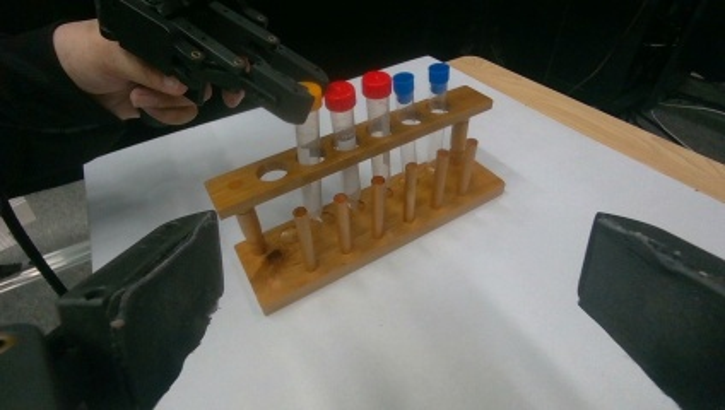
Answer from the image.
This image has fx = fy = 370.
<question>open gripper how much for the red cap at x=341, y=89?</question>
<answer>1.9 cm</answer>
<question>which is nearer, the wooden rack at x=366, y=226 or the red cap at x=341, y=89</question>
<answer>the red cap</answer>
